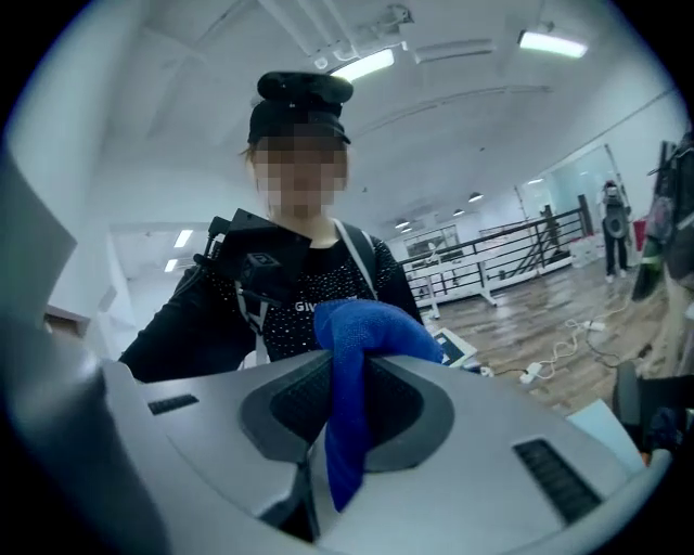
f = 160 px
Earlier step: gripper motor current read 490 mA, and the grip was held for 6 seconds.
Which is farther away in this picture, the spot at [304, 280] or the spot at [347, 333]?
spot at [304, 280]
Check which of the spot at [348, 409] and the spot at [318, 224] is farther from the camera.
spot at [318, 224]
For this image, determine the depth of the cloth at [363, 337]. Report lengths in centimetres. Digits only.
9.5
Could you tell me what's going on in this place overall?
A person in a dark cap and a sparkly black top is standing close to the camera, with a piece of blue material caught in the gripper in front. Behind them is a bright room with white walls, a wood-look floor, a railing and some white cords on the ground. Someone else is standing in the background on the right.
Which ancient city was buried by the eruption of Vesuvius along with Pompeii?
Herculaneum
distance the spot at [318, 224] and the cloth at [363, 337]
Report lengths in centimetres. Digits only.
29.6
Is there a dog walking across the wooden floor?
No, there's no dog on the floor.
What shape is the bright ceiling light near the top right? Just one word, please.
Rectangular
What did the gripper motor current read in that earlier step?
490 mA
